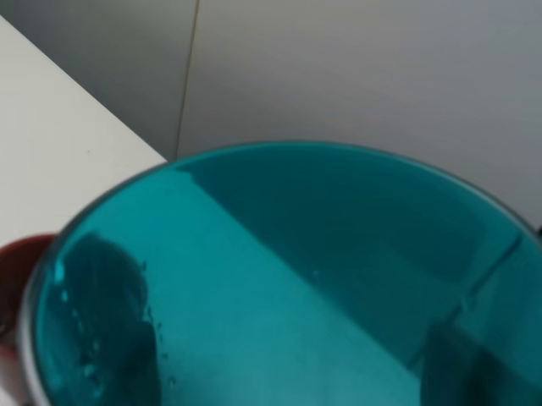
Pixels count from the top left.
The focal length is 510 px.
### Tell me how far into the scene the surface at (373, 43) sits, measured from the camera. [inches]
Roughly 17.8 inches.

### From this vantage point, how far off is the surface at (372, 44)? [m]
Estimated at 0.453 metres.

